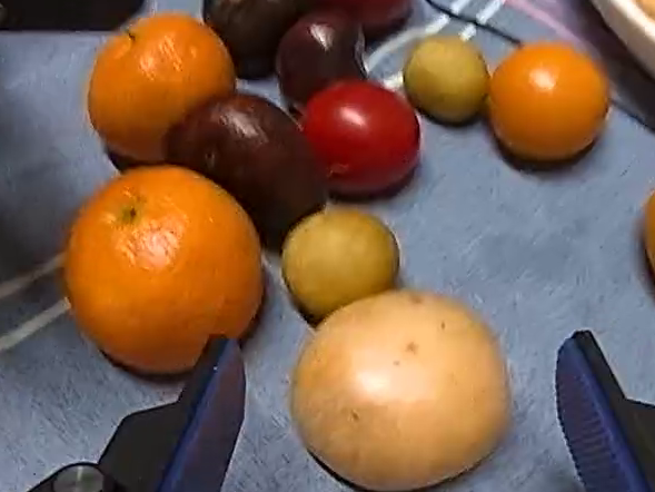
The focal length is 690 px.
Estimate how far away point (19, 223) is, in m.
0.17
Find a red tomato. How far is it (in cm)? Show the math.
Location: (360, 128)
Edges: (339, 83), (392, 188)
Size in the image = √((392 - 339)² + (188 - 83)²) = 118 px
Physical size ≈ 3.2 cm
Depth = focal length × physical size / size in the image = 690 × 3.2 / 118 = 18.7 cm
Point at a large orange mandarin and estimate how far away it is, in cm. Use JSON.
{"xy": [164, 274], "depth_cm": 12.8}
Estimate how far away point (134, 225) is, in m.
0.13
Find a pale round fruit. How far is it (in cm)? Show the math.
Location: (343, 254)
Edges: (285, 281), (391, 233)
Size in the image = √((391 - 285)² + (281 - 233)²) = 116 px
Physical size ≈ 2.7 cm
Depth = focal length × physical size / size in the image = 690 × 2.7 / 116 = 16.1 cm
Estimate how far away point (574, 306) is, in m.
0.17
